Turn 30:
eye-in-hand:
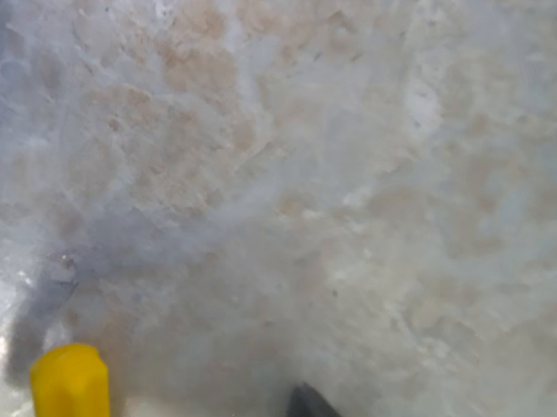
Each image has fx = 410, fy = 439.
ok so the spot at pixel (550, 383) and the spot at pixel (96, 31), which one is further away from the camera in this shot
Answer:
the spot at pixel (550, 383)
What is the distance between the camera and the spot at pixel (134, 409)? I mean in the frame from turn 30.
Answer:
roughly 10 cm
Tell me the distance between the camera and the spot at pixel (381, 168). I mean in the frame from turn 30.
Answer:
roughly 10 cm
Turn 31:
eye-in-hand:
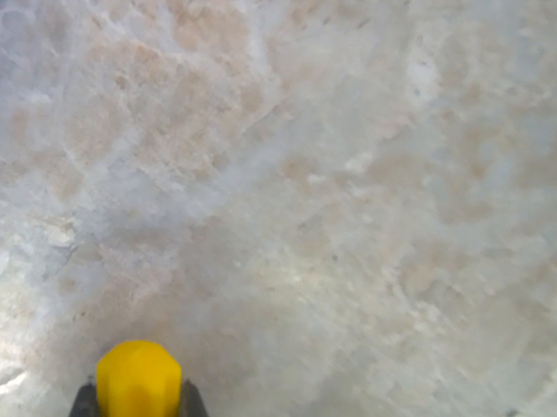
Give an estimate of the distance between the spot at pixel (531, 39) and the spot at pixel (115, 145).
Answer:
roughly 9 cm
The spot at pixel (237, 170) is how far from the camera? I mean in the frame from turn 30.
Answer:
roughly 9 cm
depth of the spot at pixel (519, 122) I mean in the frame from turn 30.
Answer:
roughly 10 cm
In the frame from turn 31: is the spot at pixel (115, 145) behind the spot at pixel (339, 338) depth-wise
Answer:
no
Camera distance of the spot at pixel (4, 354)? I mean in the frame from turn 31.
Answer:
roughly 9 cm
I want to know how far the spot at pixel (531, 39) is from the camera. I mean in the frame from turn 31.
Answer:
roughly 11 cm
